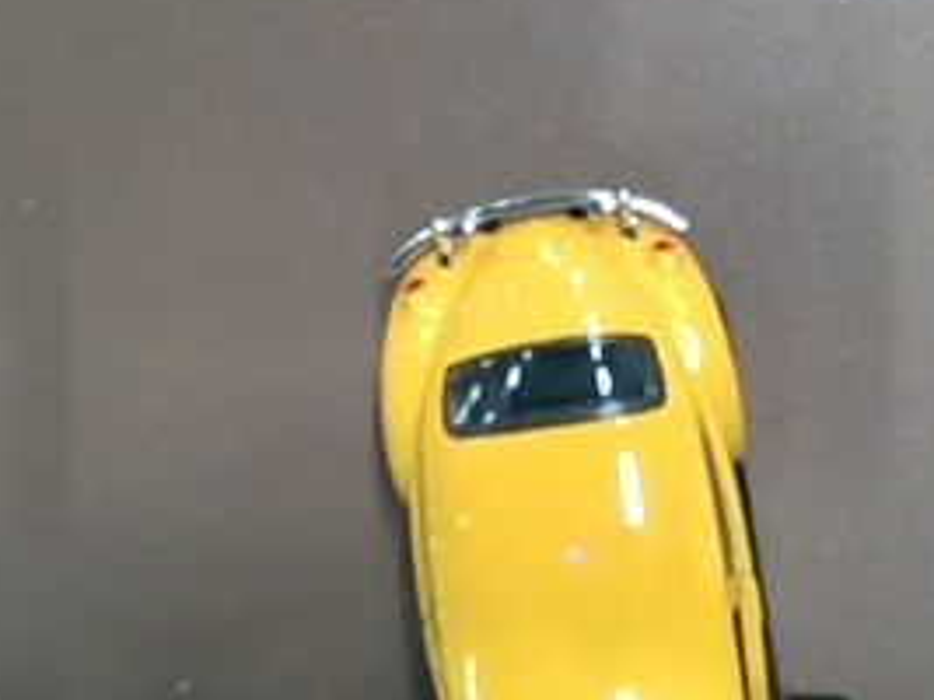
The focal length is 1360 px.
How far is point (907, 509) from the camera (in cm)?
18.3
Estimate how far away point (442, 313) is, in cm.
17.5
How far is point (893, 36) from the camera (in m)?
0.18
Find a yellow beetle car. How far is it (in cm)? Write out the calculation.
Pixel: (564, 421)
Opposite edges: (425, 640), (762, 598)
Apparent size = sqrt((762 - 425)^2 + (640 - 598)^2) = 340 px
Real size: about 4.0 cm
Distance = focal length * real size / apparent size = 1360 * 4.0 / 340 = 16.0 cm
